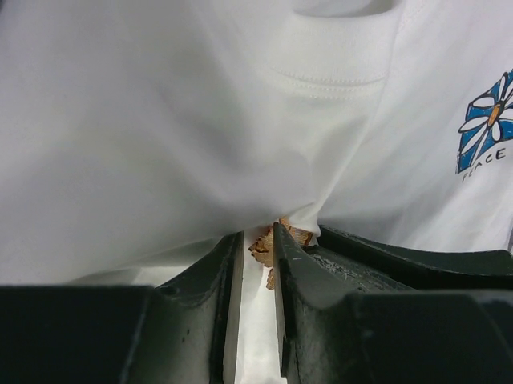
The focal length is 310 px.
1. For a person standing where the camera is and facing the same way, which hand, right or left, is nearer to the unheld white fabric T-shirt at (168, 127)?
Left.
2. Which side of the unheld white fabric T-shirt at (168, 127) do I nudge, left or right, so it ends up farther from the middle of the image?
Right.
